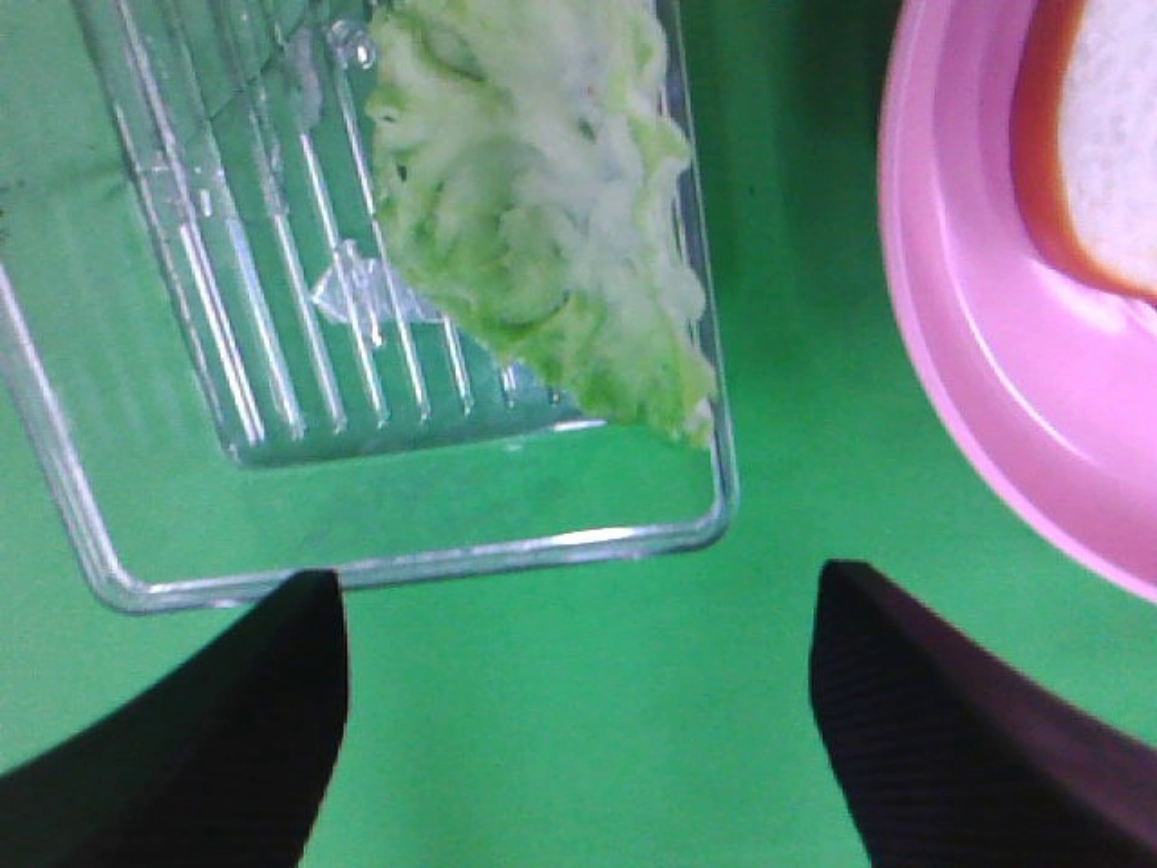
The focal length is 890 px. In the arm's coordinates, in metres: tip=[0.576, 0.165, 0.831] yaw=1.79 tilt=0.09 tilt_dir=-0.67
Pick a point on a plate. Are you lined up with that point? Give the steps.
Plate: pixel (1034, 362)
Going straight down, the gripper lands at: (596, 372)
Gap right in the picture ≈ 0.093 m
Gap up in the picture ≈ 0.009 m
Picture right, in the arm's axes = (cos(yaw), sin(yaw)) = (cos(1.79), sin(1.79)) = (-0.217, 0.976)
Picture up, in the arm's axes = (-sin(yaw), cos(yaw)) = (-0.976, -0.217)
Move = gap right × picture right + gap up × picture up = 0.093 × (-0.217, 0.976) + 0.009 × (-0.976, -0.217) = (-0.029, 0.089) m
Goal = tip + move = (0.576, 0.165) + (-0.029, 0.089) = (0.547, 0.254) m
Distance to move = √((-0.029)² + 0.089²) = 0.094 m
Lined up (within 0.02 m)? 0.094 ≥ 0.02, so no
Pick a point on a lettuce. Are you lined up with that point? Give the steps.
Lettuce: pixel (532, 161)
Going straight down, the gripper lands at: (596, 372)
Gap right in the picture ≈ -0.016 m
Gap up in the picture ≈ 0.046 m
Picture right, in the arm's axes = (cos(yaw), sin(yaw)) = (cos(1.79), sin(1.79)) = (-0.217, 0.976)
Picture up, in the arm's axes = (-sin(yaw), cos(yaw)) = (-0.976, -0.217)
Move = gap right × picture right + gap up × picture up = -0.016 × (-0.217, 0.976) + 0.046 × (-0.976, -0.217) = (-0.041, -0.026) m
Goal = tip + move = (0.576, 0.165) + (-0.041, -0.026) = (0.535, 0.139) m
Distance to move = √((-0.041)² + (-0.026)²) = 0.049 m
Lined up (within 0.02 m)? 0.049 ≥ 0.02, so no
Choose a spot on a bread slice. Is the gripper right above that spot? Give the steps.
Bread slice: pixel (1087, 82)
Going straight down, the gripper lands at: (596, 372)
Gap right in the picture ≈ 0.085 m
Gap up in the picture ≈ 0.066 m
Picture right, in the arm's axes = (cos(yaw), sin(yaw)) = (cos(1.79), sin(1.79)) = (-0.217, 0.976)
Picture up, in the arm's axes = (-sin(yaw), cos(yaw)) = (-0.976, -0.217)
Move = gap right × picture right + gap up × picture up = 0.085 × (-0.217, 0.976) + 0.066 × (-0.976, -0.217) = (-0.083, 0.069) m
Goal = tip + move = (0.576, 0.165) + (-0.083, 0.069) = (0.493, 0.234) m
Distance to move = √((-0.083)² + 0.069²) = 0.108 m
Lined up (within 0.02 m)? 0.108 ≥ 0.02, so no
